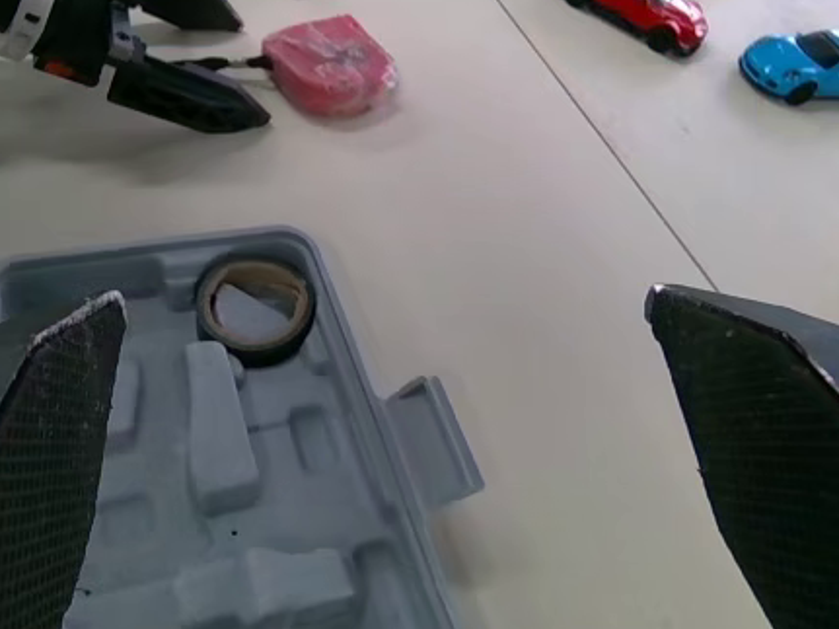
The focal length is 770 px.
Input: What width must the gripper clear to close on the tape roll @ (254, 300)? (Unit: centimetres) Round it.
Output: 4 cm
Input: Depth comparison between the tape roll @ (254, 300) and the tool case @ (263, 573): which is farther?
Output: the tape roll
